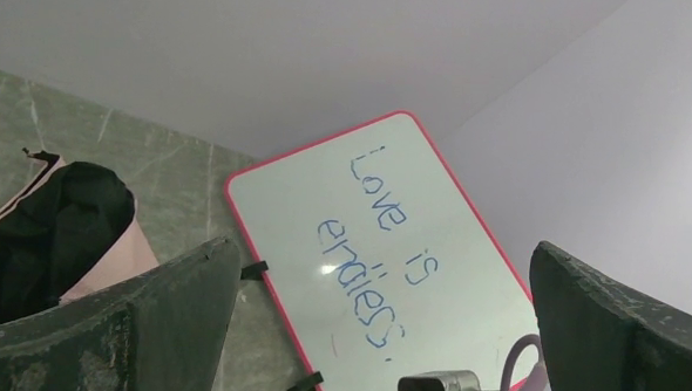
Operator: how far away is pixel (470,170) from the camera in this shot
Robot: 36.1 in
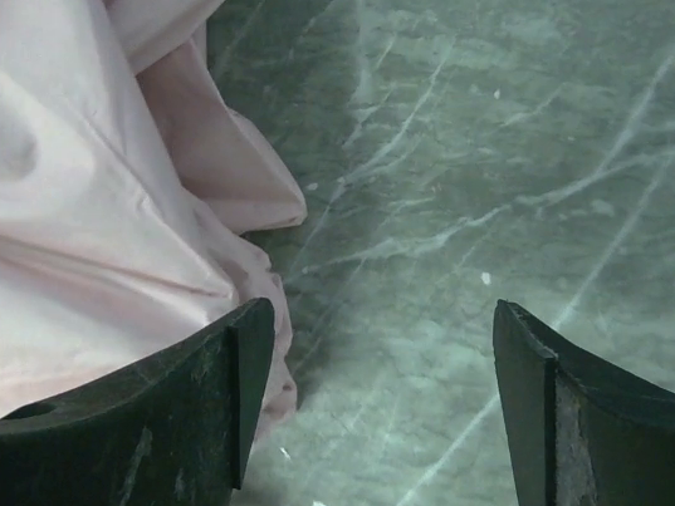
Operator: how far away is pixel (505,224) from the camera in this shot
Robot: 8.6 in
